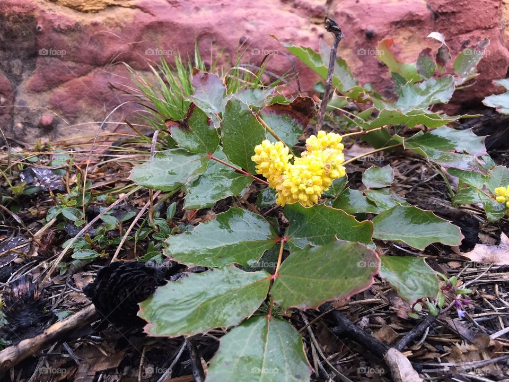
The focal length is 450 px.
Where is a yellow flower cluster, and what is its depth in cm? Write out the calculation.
Location: (302, 168)
Endpoints: (257, 172), (343, 159)
Apparent size = √((343 − 257)² + (172 − 159)²) = 87 px
Real size ≈ 4.6 cm
Depth = focal length × real size / apparent size = 450 × 4.6 / 87 = 23.8 cm
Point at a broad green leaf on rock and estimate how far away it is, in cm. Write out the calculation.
Location: (203, 302)
Endpoints: (143, 319), (269, 283)
Apparent size = √((269 − 143)² + (319 − 283)²) = 131 px
Real size ≈ 6.2 cm
Depth = focal length × real size / apparent size = 450 × 6.2 / 131 = 21.3 cm
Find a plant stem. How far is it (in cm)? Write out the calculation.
Location: (331, 71)
Endpoints: (320, 129), (335, 22)
Apparent size = √((335 − 320)² + (129 − 22)²) = 108 px
Real size ≈ 7.0 cm
Depth = focal length × real size / apparent size = 450 × 7.0 / 108 = 29.2 cm
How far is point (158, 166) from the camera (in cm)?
26.5
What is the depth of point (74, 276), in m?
0.308
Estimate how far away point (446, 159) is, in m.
0.306
